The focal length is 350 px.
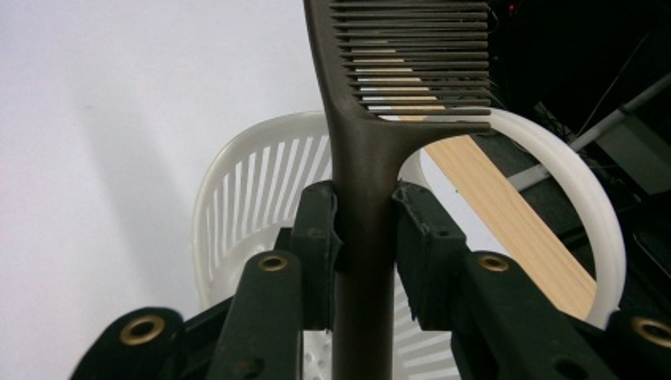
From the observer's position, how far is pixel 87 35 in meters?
0.25

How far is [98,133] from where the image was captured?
0.682 feet

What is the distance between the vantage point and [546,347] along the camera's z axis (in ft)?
0.16

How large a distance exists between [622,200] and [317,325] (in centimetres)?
196.5

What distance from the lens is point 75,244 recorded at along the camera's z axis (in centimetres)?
17.1

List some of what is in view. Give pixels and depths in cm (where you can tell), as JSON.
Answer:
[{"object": "brown comb", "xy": [372, 103], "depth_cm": 9.6}, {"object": "white slatted basket", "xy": [239, 181]}]

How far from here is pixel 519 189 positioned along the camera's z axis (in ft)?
4.47

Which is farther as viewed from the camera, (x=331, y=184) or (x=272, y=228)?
(x=272, y=228)

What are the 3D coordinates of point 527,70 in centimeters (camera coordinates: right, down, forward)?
(77.5, -47.8, 137.4)

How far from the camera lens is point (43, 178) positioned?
183mm

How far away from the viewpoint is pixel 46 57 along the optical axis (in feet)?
0.74

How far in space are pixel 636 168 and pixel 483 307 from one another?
1.52 metres

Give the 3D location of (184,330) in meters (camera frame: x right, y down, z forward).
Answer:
(-0.027, 0.026, 0.062)

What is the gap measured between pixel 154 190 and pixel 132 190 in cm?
1.1

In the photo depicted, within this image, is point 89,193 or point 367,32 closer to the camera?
point 367,32

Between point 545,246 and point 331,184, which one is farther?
point 545,246

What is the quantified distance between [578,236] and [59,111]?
124.9 cm

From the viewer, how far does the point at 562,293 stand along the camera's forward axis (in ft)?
0.94
